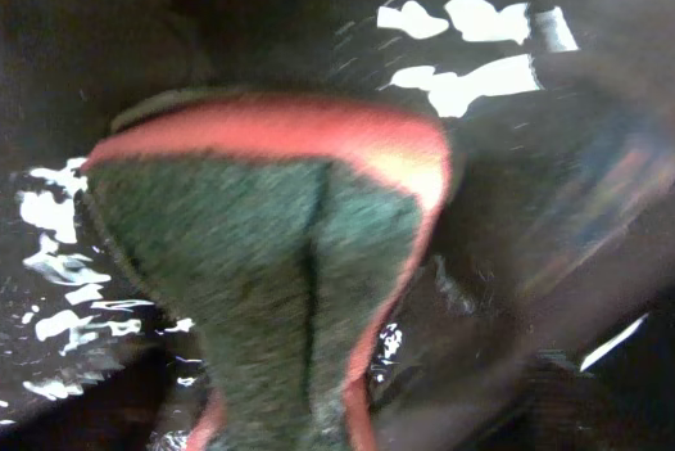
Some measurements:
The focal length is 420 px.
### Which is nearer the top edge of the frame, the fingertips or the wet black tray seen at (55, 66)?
the wet black tray seen at (55, 66)

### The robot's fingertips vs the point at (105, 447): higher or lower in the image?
higher

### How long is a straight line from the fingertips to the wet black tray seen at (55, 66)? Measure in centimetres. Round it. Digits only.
8

